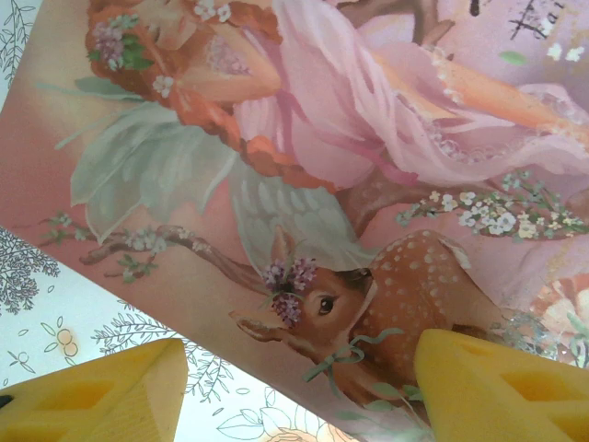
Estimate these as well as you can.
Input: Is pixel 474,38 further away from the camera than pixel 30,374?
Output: No.
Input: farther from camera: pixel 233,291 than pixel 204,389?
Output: No.
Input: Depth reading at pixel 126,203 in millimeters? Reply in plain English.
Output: About 102 millimeters.
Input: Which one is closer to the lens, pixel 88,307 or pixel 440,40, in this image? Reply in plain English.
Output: It's pixel 440,40.
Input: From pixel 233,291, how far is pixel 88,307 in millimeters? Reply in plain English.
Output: It comes to 145 millimeters.
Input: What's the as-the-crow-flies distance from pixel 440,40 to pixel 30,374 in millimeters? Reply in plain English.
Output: About 265 millimeters, straight-line.
